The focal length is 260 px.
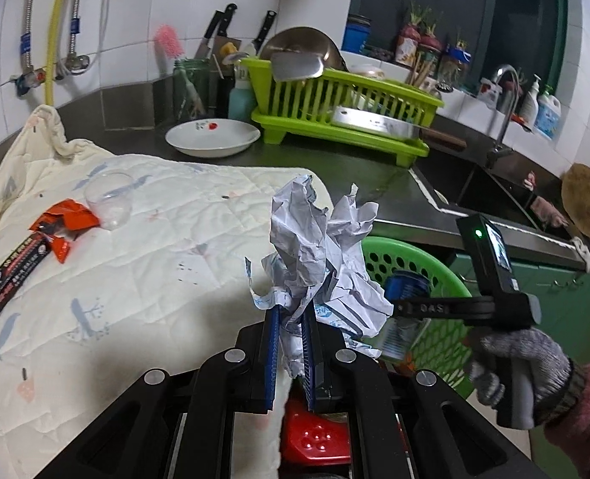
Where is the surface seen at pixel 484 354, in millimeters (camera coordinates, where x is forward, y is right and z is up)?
(177, 174, -105)

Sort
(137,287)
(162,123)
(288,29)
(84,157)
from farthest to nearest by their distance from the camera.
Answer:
(162,123)
(288,29)
(84,157)
(137,287)

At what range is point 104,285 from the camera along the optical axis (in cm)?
20.3

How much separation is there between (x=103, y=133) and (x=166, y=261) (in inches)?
21.52

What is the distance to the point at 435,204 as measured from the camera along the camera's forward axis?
0.44m

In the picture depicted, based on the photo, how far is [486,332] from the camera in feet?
0.57

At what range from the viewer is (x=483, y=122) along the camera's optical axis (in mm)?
715

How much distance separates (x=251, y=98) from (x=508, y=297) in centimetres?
59.4

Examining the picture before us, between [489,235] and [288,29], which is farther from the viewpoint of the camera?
[288,29]

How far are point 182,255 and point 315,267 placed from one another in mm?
182

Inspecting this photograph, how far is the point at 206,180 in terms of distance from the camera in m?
0.36

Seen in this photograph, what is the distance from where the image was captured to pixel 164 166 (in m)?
0.38

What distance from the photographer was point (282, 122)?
473mm

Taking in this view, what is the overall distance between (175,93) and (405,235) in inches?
24.71

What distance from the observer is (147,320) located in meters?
0.19

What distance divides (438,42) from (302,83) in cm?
62.4

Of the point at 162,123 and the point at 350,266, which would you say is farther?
the point at 162,123

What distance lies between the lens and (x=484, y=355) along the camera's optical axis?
0.18 meters

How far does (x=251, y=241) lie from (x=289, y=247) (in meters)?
0.17

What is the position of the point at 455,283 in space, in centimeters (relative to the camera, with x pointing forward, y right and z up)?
(34.1, 24.4, -6.7)

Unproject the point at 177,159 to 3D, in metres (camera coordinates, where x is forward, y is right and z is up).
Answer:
(0.421, -0.209, 0.144)

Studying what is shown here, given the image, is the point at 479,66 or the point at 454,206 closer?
the point at 454,206

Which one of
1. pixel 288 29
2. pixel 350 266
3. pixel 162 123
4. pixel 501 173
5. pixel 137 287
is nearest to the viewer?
pixel 350 266
